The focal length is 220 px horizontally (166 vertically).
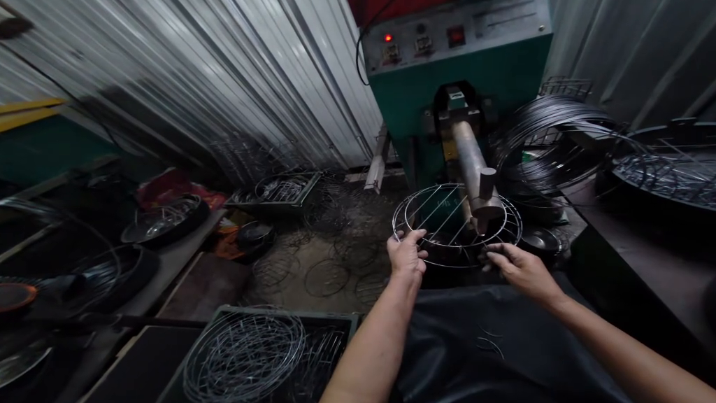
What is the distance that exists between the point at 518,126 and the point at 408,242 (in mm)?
394

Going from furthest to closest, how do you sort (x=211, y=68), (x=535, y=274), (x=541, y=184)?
(x=211, y=68)
(x=541, y=184)
(x=535, y=274)

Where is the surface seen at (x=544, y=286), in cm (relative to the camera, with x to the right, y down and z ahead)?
(24.5, 14.9, 26.2)

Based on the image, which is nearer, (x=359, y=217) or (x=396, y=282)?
(x=396, y=282)

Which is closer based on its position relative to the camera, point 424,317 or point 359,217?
point 424,317

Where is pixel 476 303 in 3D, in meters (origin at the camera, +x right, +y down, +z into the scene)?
(0.256, 0.293, 0.453)

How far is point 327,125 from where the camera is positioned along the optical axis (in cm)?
129.7

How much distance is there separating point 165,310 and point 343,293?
0.732 meters

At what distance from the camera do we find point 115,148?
4.614 feet

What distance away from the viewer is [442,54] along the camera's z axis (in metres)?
0.407

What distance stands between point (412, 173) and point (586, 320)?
539mm

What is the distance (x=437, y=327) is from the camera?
1.453ft

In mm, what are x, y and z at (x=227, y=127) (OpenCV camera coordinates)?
(-789, -606, 1491)

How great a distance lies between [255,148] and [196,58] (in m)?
0.559

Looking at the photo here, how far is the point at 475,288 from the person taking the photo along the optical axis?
0.486 metres

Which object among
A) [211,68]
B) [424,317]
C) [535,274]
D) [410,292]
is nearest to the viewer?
[535,274]

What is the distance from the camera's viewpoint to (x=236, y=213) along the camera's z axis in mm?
1800

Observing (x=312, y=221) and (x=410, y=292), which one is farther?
(x=312, y=221)

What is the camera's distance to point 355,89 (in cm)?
107.4

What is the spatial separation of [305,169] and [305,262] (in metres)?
0.801

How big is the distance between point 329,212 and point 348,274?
0.510 meters

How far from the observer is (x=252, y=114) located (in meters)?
1.337

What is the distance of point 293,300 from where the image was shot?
1.220 m
